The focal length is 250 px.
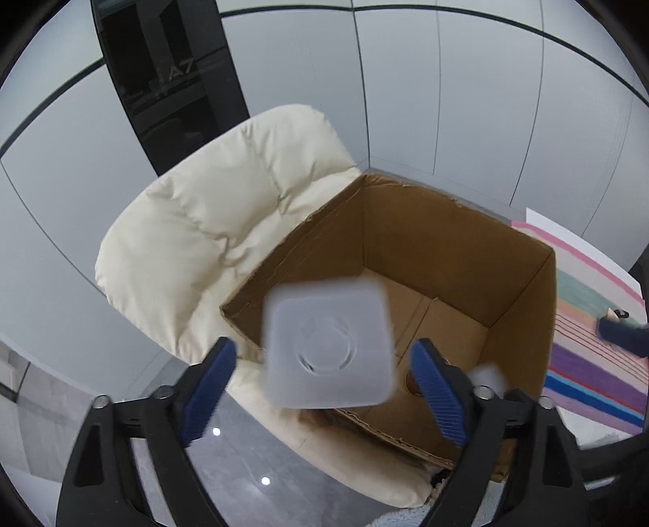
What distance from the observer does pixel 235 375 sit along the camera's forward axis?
0.305m

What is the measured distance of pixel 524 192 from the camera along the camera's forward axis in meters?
0.906

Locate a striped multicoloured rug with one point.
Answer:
(596, 345)

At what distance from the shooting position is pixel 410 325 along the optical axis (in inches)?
16.45

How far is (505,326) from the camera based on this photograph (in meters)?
0.312

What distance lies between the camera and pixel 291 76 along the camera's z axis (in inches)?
29.54

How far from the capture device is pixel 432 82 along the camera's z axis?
0.838m

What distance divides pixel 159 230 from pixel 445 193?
4.672ft

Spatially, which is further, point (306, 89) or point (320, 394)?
point (306, 89)

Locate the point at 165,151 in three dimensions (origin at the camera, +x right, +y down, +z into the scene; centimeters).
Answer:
(-47.0, -36.6, 56.8)

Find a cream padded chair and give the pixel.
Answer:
(211, 227)

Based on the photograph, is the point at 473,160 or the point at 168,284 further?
the point at 473,160

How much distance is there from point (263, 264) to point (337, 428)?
21.3 cm

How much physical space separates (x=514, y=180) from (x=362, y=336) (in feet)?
4.381

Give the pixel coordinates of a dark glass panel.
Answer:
(162, 81)

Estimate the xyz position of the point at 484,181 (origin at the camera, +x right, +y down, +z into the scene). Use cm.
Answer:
(84.7, -48.7, 104.7)

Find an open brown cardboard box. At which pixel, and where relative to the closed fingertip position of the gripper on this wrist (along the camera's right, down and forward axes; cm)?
(458, 260), offset (20.7, -5.7, 21.0)

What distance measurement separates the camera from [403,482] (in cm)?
19.4

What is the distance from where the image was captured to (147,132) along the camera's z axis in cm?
49.1

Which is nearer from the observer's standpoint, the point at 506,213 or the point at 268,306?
the point at 268,306

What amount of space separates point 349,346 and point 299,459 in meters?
0.770

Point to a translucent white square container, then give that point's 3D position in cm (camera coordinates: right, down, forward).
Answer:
(329, 345), at (0.3, 2.9, 10.1)
